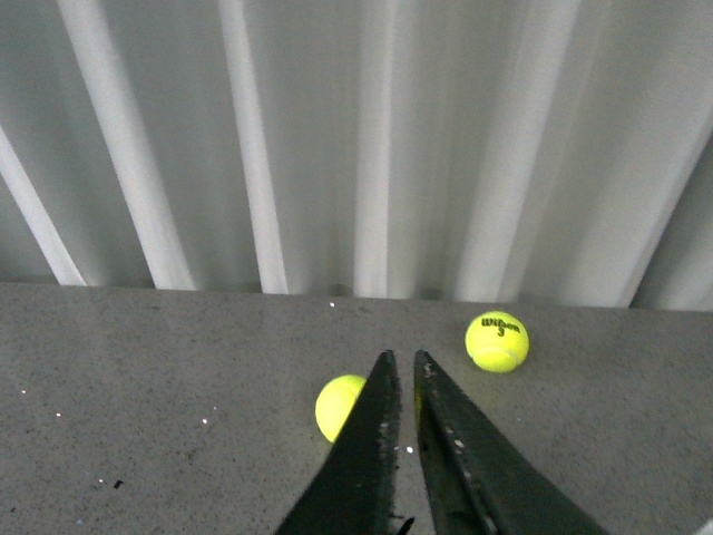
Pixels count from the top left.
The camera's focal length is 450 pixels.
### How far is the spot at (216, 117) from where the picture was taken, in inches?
20.2 inches

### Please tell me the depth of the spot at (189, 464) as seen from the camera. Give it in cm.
41.3 centimeters

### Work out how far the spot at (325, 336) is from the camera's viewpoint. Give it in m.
0.564 meters

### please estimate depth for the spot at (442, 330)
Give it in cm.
58.4 centimeters

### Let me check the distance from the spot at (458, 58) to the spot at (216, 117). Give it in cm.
27.7 centimeters

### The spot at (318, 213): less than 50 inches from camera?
yes

